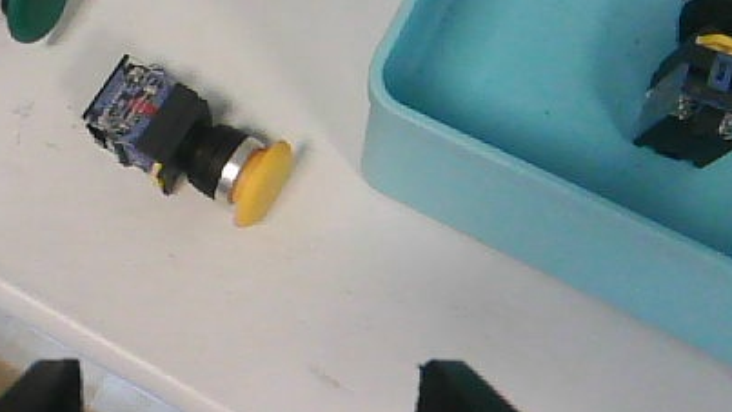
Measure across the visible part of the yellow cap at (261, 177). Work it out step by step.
Real span ≈ 3.6 cm
Opposite edges: (236, 224), (281, 141)
Span in pixels = √((281 - 236)² + (224 - 141)²) = 94 px
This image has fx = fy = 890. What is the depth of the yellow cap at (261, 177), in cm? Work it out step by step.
Depth = focal length · real span / span in pixels = 890 · 3.6 / 94 = 34.1 cm
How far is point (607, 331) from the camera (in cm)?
35.5
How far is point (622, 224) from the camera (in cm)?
26.8
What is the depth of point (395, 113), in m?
0.271
